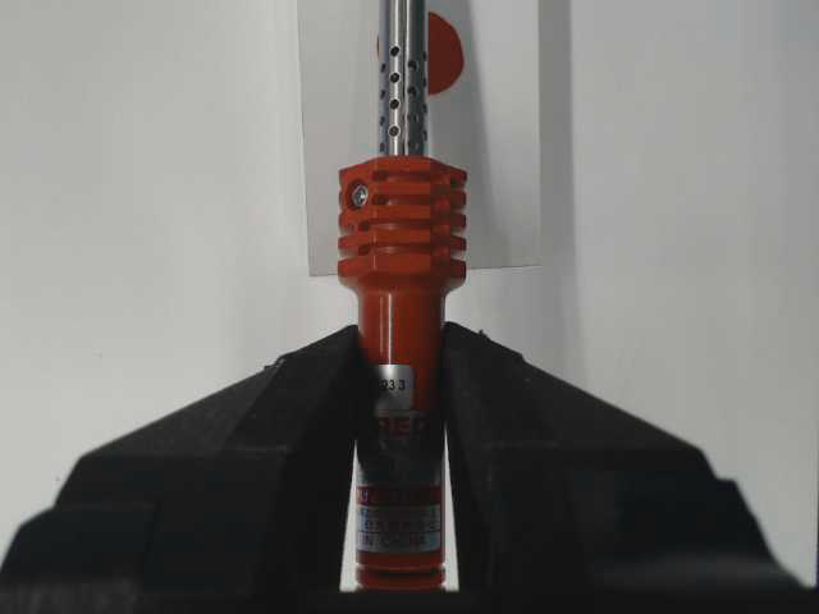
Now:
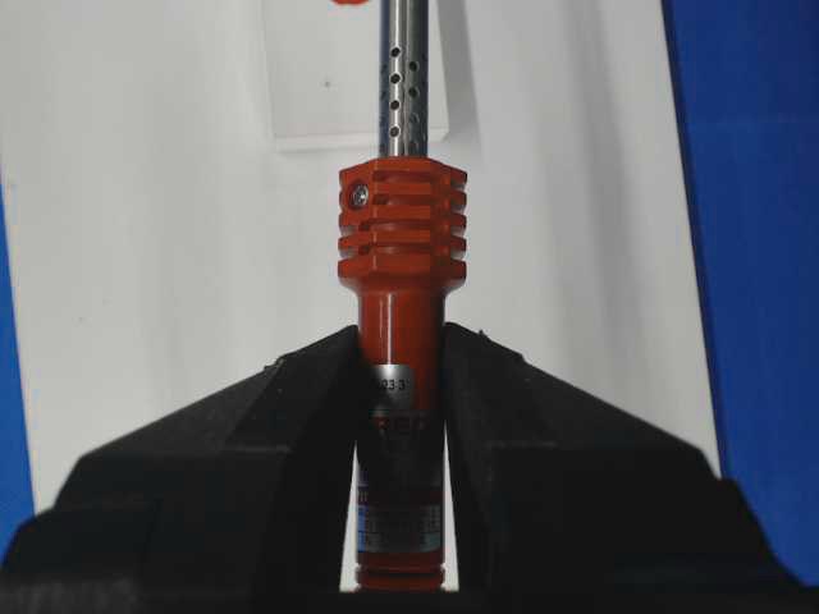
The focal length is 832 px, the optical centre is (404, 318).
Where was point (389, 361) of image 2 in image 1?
moved
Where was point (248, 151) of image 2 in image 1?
[275, 268]
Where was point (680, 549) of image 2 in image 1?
on the gripper
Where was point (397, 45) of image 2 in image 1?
moved
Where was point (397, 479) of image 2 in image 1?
moved
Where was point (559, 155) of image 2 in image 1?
[674, 280]
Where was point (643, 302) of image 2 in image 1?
[757, 468]
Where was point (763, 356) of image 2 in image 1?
out of view
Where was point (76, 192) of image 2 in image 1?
[51, 317]
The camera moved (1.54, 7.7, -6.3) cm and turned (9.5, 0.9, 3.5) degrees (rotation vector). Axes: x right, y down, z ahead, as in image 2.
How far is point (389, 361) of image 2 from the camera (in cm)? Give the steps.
Match in image 1: it moved, so can't triangulate
Depth ~ 14.7 cm
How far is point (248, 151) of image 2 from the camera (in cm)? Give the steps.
Match in image 1: (275, 268)
Lens distortion: small
With the camera's turn undone = (275, 268) rotated by (-9.5, -0.9, -3.5) degrees = (262, 415)
Shift in y = 415 - 151 = 264 px
Pixels from centre = 415 - 318 = 97 px
Depth = (focal length * move down - pixels from centre * move ahead) / shift = (832 * 7.7 - 97 * (-6.3)) / 264 = (6406.4 - (-611.1)) / 264 = 7017.5 / 264 = 26.6 cm
